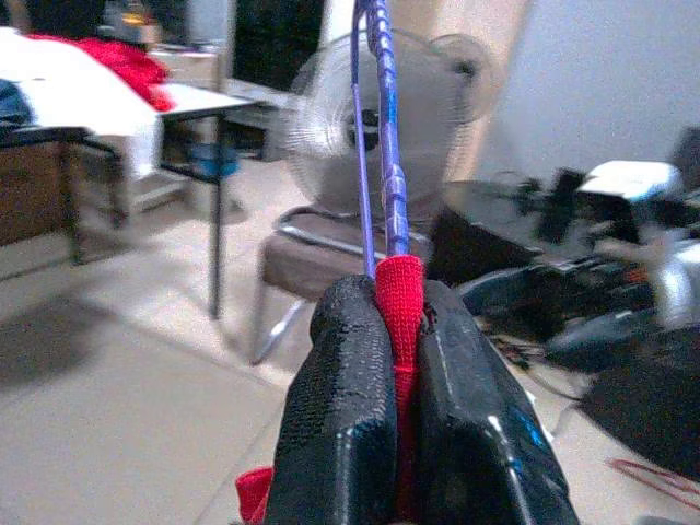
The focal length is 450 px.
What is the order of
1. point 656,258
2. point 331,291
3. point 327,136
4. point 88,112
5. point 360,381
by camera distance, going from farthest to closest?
1. point 327,136
2. point 88,112
3. point 656,258
4. point 331,291
5. point 360,381

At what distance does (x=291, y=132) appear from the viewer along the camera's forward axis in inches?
46.05

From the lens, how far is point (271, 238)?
1.11 metres

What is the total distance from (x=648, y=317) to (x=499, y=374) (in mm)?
229

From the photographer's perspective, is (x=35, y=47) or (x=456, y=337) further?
(x=35, y=47)

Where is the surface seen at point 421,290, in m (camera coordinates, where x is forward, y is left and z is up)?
(0.079, -0.012, -0.004)

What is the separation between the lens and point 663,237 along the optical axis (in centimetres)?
25.3

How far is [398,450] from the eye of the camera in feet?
0.23

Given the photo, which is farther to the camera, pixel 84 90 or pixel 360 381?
pixel 84 90

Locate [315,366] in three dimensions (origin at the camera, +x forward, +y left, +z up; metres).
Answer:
(0.065, 0.006, -0.015)

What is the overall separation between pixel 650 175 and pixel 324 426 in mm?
273

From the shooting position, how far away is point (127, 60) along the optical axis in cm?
102.4

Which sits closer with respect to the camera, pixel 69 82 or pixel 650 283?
pixel 650 283

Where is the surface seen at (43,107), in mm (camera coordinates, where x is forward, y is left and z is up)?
(728, 517, 263)

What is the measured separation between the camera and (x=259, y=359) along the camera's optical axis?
1.26 metres

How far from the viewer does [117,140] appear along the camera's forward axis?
2.651 ft

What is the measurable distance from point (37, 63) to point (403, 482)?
1.05 metres

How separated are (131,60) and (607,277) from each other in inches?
46.94

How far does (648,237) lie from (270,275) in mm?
947

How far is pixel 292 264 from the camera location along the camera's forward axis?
3.583 ft

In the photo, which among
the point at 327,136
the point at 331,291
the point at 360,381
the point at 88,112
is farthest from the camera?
the point at 327,136

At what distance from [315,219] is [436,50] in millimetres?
530

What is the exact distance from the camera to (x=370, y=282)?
0.08 meters
